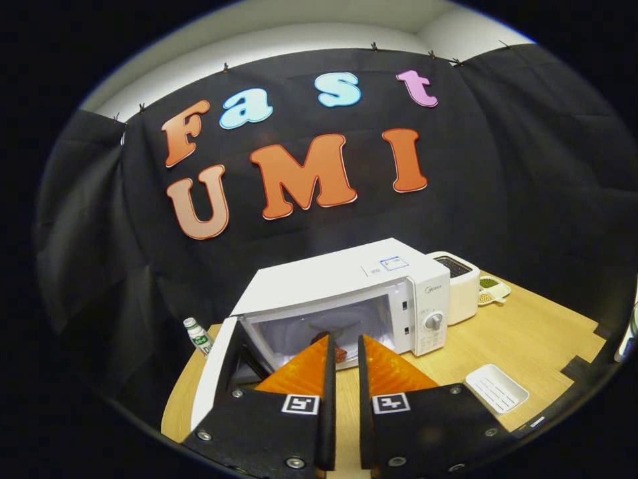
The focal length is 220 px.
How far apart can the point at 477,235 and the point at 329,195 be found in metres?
0.706

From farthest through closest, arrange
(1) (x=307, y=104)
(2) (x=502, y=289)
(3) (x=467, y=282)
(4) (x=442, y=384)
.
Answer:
(1) (x=307, y=104) > (2) (x=502, y=289) > (3) (x=467, y=282) > (4) (x=442, y=384)

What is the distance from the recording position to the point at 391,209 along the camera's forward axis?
79.2cm

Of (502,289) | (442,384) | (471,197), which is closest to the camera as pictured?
(442,384)

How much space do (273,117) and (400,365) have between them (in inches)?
35.23

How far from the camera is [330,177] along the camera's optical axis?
0.757m

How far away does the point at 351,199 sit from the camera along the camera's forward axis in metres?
0.778

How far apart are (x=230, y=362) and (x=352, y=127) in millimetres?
865

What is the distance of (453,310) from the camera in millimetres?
422

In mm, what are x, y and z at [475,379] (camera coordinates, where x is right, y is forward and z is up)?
(278, 236, -297)

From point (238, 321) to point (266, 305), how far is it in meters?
0.060

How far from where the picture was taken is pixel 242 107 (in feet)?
2.250

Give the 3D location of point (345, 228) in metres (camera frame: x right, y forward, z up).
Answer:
(0.099, 0.802, 0.047)

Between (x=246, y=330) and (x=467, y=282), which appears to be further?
(x=467, y=282)

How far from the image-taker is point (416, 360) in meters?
0.374

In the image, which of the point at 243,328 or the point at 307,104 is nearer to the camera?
the point at 243,328

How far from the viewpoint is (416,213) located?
79.8 centimetres

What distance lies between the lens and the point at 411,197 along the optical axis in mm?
782

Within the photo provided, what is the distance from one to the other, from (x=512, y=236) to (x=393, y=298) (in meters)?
0.951

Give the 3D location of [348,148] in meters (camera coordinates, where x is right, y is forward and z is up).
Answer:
(0.100, 0.734, 0.385)

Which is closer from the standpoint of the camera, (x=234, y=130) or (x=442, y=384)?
(x=442, y=384)

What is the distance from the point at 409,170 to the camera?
2.492ft

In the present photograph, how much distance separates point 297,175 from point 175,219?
564 mm
